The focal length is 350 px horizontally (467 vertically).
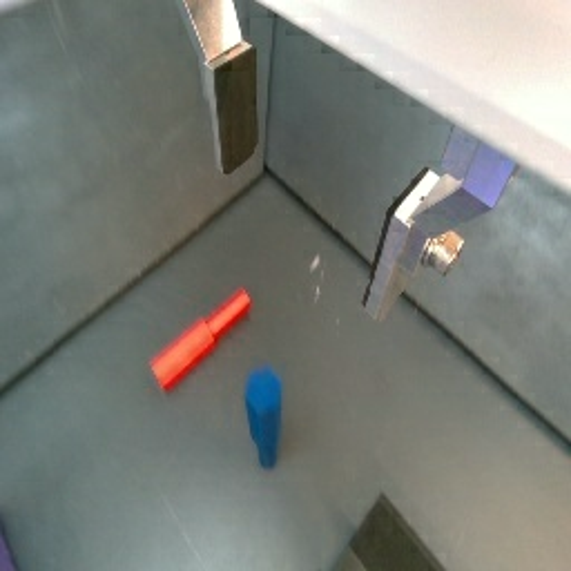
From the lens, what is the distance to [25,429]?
29.6 centimetres

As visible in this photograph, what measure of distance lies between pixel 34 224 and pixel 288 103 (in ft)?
0.88

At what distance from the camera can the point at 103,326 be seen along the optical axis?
1.128 ft

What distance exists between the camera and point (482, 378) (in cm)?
32.0

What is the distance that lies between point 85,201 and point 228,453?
0.737 feet

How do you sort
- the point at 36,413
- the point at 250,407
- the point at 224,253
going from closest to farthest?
the point at 250,407
the point at 36,413
the point at 224,253

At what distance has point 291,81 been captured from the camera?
377 millimetres

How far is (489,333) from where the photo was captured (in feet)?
1.04

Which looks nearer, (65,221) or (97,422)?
(97,422)

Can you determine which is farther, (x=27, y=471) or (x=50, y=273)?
(x=50, y=273)

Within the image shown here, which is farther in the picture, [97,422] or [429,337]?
[429,337]

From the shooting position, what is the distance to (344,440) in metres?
0.29

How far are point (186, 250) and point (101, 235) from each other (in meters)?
0.09

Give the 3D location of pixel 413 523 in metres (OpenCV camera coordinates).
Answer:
(0.103, 0.135, 0.265)

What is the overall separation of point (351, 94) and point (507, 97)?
302 mm

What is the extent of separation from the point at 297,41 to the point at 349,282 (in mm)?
192

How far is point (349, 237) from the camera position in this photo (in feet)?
1.27

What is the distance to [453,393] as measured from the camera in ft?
1.02

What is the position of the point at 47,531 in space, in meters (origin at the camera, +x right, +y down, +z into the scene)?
(-0.174, 0.138, 0.261)

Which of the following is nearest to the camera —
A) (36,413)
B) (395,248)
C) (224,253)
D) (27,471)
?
(395,248)

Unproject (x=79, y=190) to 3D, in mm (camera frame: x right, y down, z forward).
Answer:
(-191, -70, 331)

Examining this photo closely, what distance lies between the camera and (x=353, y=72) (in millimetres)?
328

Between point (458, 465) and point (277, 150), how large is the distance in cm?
31.2
